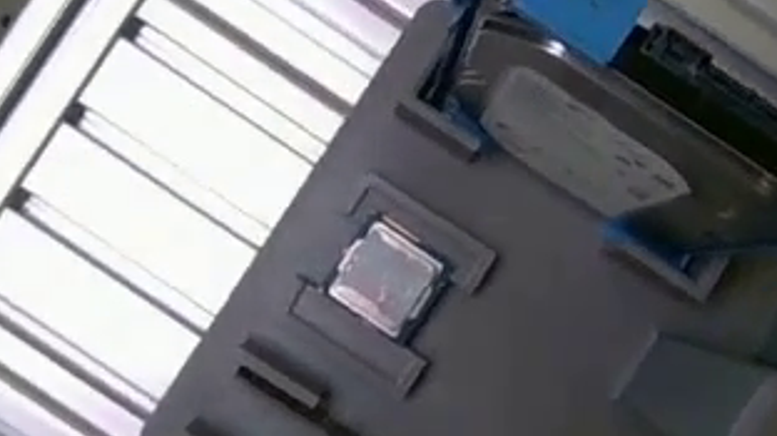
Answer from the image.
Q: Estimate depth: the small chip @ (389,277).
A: Approximately 356 millimetres.
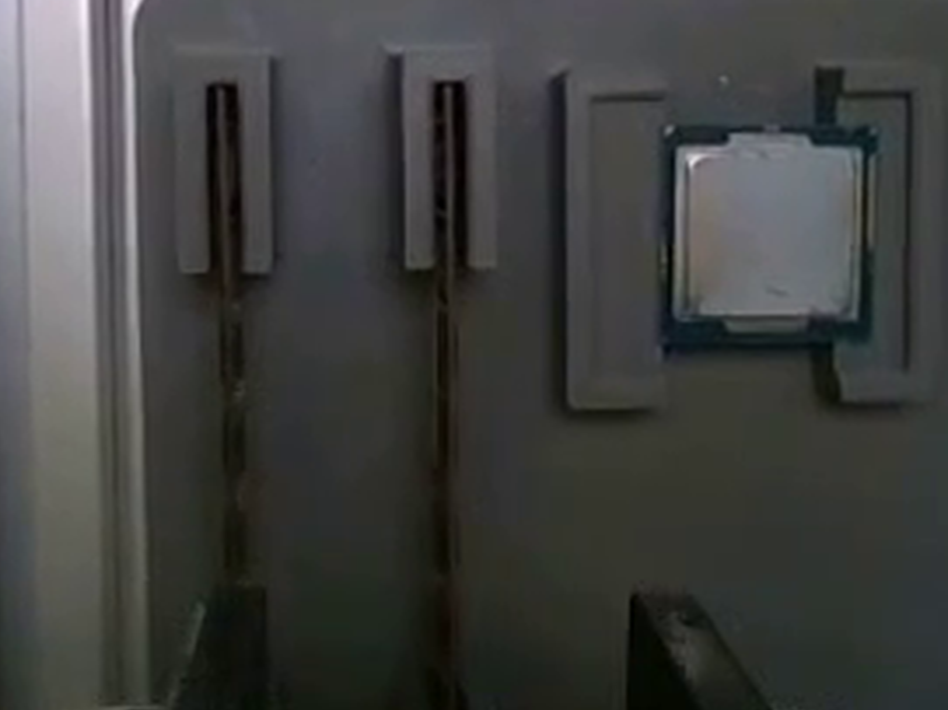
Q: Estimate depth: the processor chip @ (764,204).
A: Approximately 231 millimetres.
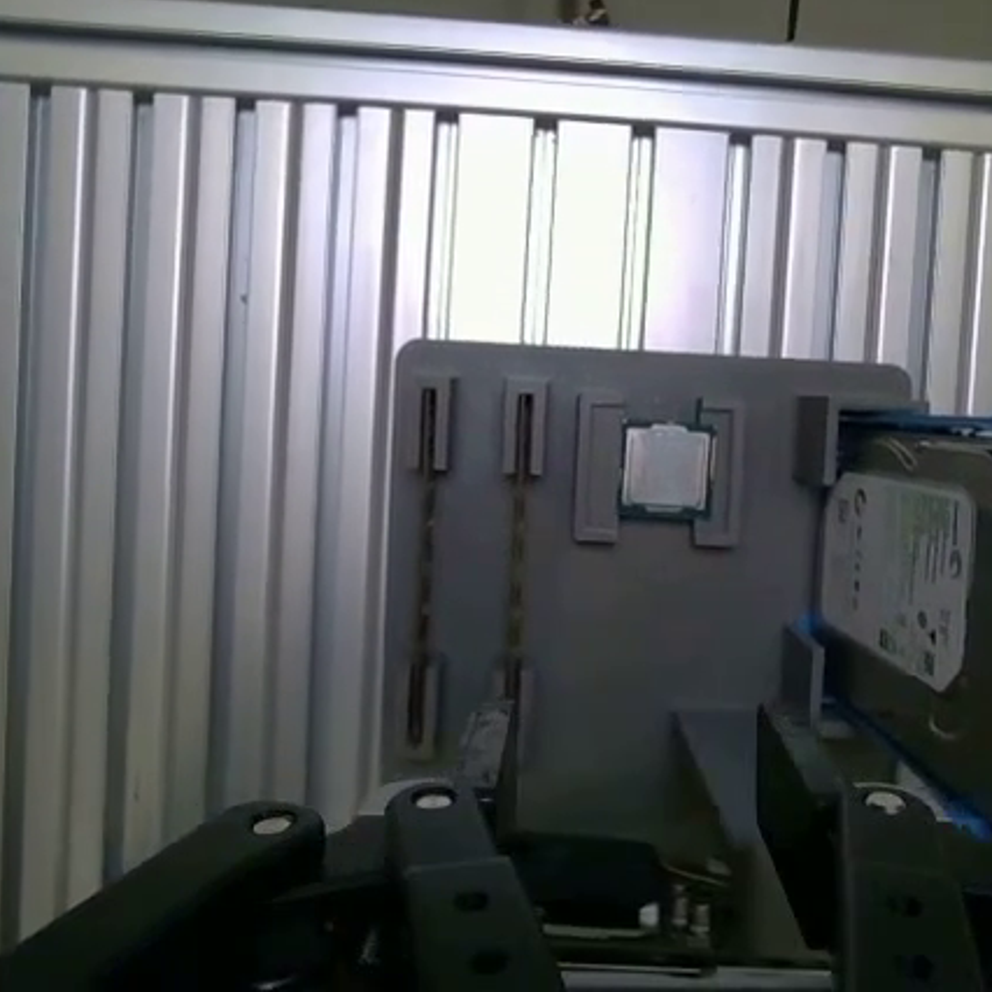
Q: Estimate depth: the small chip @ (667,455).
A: Approximately 353 millimetres.
